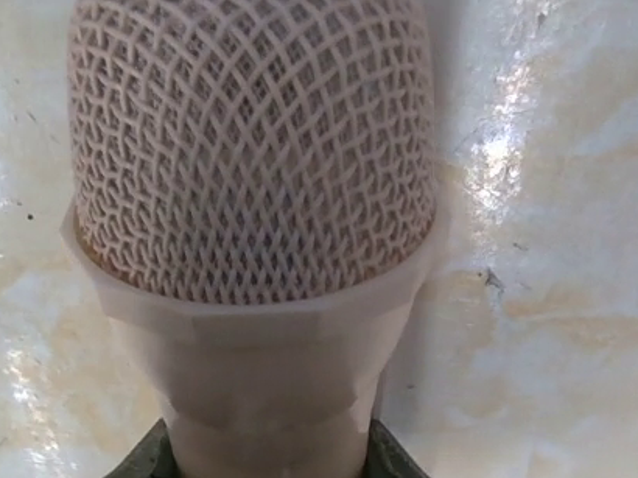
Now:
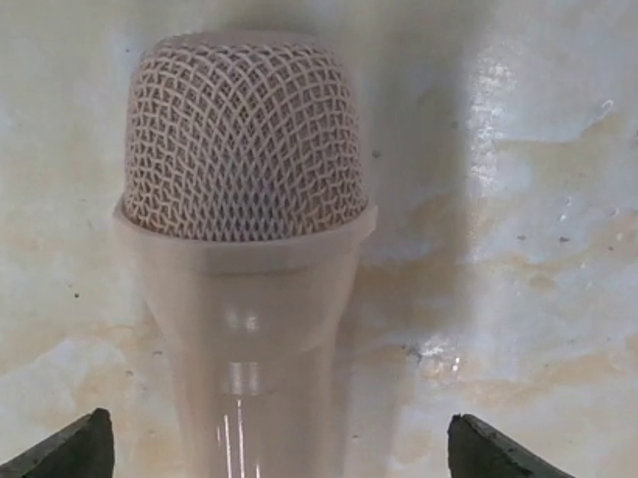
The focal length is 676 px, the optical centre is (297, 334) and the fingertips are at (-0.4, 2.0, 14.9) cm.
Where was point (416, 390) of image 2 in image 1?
[495, 329]
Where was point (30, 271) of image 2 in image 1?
out of view
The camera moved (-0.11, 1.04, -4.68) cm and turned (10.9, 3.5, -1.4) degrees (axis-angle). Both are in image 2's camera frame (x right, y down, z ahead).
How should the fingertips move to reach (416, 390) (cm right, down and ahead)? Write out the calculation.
Same point in image 1: (495, 329)
Lens distortion: small
With the camera's turn undone = (495, 329) rotated by (-10.9, -3.5, 1.4) degrees = (452, 462)
Parallax in y = 462 - 390 = 72 px
Pixels from centre = 462 - 334 = 128 px
Depth = (focal length * move down - pixels from centre * move ahead) / parallax = (676 * 1.04 - 128 * (-4.68)) / 72 = (703.04 - (-599.04)) / 72 = 1302.08 / 72 = 18.1 cm
Right of the camera = (x - centre x) * depth / focal length = (416 - 297) * 18.1 / 676 = 3.2 cm
Down from the camera = (y - centre y) * depth / focal length = (390 - 334) * 18.1 / 676 = 1.5 cm
Offset = (right, down, depth) - fingertips = (3.2, 1.5, 18.1) - (-0.4, 2.0, 14.9) = (3.6, -0.5, 3.2) cm
Between the fingers? no
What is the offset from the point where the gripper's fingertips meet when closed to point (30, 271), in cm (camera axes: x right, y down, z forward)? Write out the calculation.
Same point in image 1: out of view, so can't triangulate
Depth by eye ≈ 16.7 cm
Right of the camera = (x - centre x) * depth / focal length = (30 - 297) * 16.7 / 676 = -6.6 cm
Down from the camera = (y - centre y) * depth / focal length = (271 - 334) * 16.7 / 676 = -1.6 cm
Offset = (right, down, depth) - fingertips = (-6.6, -1.6, 16.7) - (-0.4, 2.0, 14.9) = (-6.2, -3.6, 1.8) cm
Between the fingers? no
